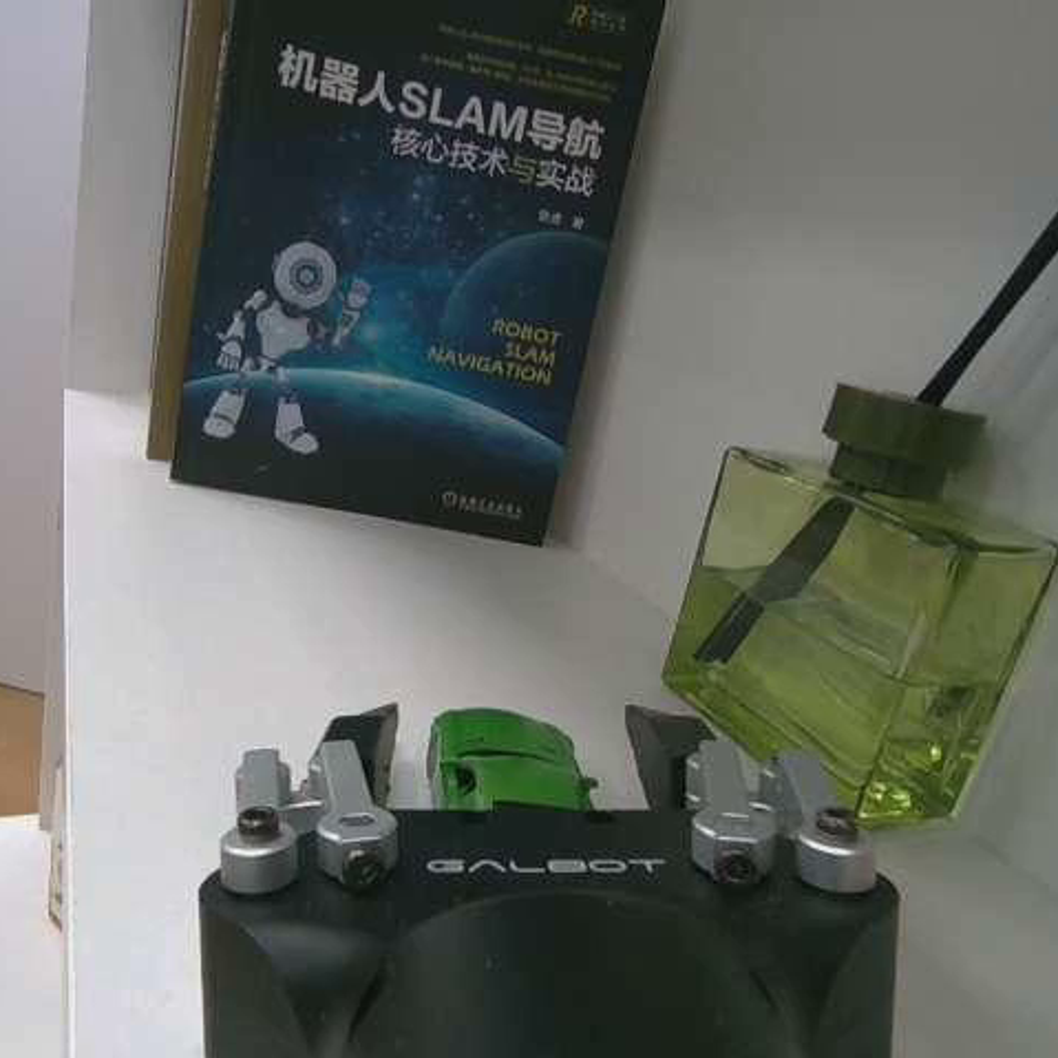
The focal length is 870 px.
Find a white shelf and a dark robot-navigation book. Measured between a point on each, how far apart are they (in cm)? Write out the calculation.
White shelf: at (252, 641), depth: about 27.6 cm
Dark robot-navigation book: at (407, 266), depth: about 40.0 cm
Gap in the image plane: about 16.4 cm
Depth gap = 40.0 - 27.6 = 12.4 cm
Straight-line distance = sqrt(gap in the image plane^2 + depth gap^2) = sqrt(16.4^2 + 12.4^2) = 20.6 cm
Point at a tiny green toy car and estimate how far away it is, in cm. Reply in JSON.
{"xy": [506, 765], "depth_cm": 19.3}
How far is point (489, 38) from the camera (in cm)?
38.0
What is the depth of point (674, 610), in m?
0.36
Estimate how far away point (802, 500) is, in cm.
25.8
